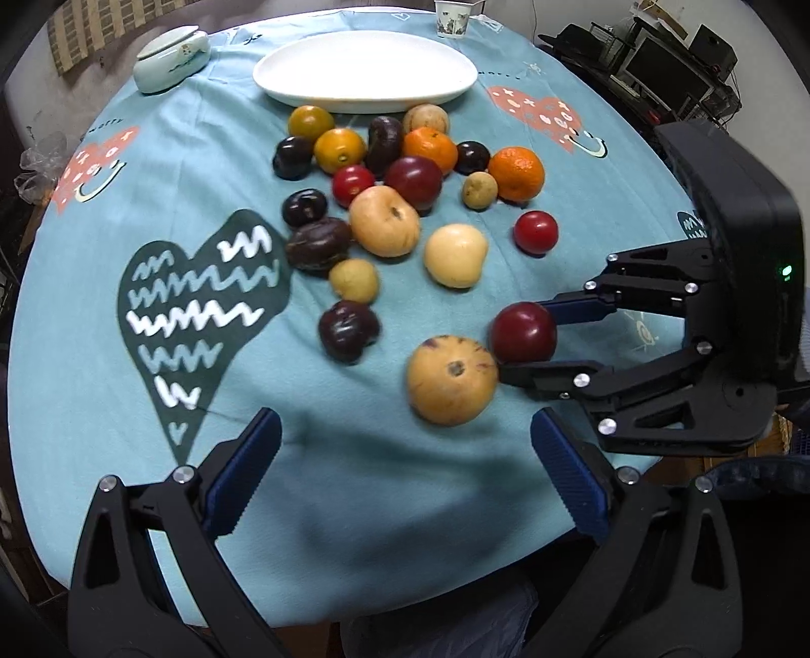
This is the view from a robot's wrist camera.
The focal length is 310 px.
Question: Could a parallel gripper set to 2 cm close around the dark purple fruit? True or false?
Answer: False

Question: Work out which of the dark purple fruit and the white plate is closer to the camera.
Answer: The dark purple fruit

